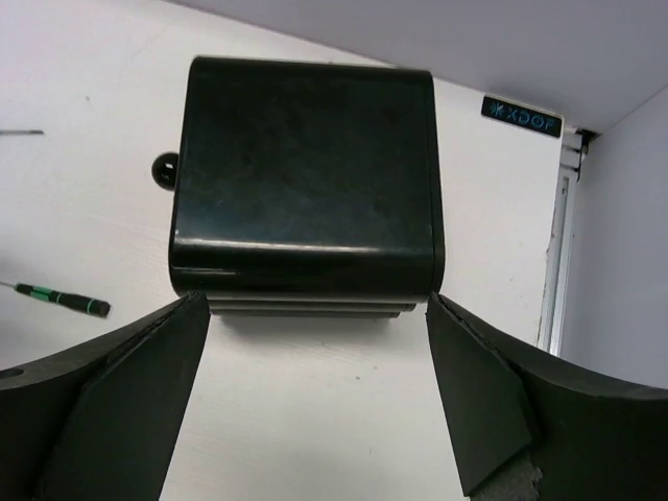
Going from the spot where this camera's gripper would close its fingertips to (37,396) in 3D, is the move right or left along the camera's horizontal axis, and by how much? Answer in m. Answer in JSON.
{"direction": "left", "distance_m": 0.041}

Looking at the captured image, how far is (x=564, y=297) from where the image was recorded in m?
0.486

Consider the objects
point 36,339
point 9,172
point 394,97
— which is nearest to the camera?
point 394,97

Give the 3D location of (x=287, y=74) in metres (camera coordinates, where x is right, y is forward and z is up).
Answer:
(-0.036, 0.312, 0.139)

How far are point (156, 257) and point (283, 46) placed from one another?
0.316 metres

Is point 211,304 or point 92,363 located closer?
point 92,363

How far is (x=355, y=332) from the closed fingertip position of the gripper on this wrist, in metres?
0.307

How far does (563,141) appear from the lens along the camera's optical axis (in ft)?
1.770

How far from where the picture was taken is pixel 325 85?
1.019 ft

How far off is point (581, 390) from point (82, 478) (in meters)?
0.091

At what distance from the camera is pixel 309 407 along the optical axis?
1.392ft

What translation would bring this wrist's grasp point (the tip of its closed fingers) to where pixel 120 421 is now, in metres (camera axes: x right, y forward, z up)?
(-0.041, -0.060, -0.020)

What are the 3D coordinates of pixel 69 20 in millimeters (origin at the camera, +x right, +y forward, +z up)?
(-338, 516, 302)

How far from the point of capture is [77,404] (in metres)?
0.074

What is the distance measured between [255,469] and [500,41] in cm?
53.7

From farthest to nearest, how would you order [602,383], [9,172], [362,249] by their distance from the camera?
[9,172], [362,249], [602,383]

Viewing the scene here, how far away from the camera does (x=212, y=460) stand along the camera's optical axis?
1.327ft

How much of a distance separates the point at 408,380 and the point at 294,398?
4.84 inches

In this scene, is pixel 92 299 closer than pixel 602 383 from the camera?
No

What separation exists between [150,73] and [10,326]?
1.087 feet

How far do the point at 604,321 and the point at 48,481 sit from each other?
510 millimetres

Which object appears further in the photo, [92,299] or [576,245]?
[576,245]

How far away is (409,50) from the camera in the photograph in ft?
1.684

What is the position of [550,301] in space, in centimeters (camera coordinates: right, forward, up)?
(25.6, 48.1, -5.3)

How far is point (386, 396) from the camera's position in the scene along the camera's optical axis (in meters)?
0.434

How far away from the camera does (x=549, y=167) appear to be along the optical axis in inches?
20.50

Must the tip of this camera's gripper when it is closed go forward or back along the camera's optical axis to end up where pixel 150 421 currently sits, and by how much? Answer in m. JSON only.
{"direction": "back", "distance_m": 0.046}
